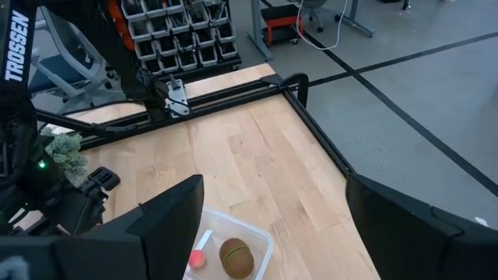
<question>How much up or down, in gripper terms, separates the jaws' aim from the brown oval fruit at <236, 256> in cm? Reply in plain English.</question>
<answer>Just 26.1 centimetres down.</answer>
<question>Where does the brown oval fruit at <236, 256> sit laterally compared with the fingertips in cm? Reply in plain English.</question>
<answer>For the brown oval fruit at <236, 256>: 3.3 centimetres left.</answer>
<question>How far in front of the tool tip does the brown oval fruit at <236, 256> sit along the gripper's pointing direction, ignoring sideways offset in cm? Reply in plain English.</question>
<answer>Around 21.9 centimetres to go.</answer>
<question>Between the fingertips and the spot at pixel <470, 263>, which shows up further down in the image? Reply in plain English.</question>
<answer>The spot at pixel <470, 263> is further down in the image.</answer>
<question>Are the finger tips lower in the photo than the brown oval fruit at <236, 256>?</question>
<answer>No.</answer>
